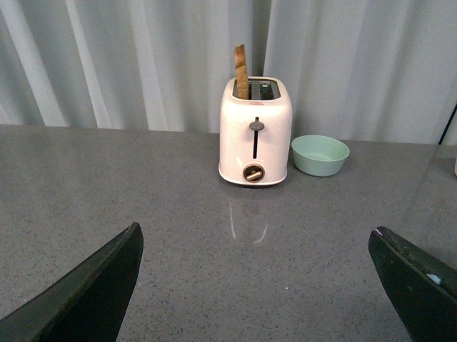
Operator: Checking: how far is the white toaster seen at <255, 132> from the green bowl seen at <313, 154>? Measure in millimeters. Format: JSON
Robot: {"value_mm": 249}
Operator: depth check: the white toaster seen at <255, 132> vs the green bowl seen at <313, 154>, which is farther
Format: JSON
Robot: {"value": "green bowl"}
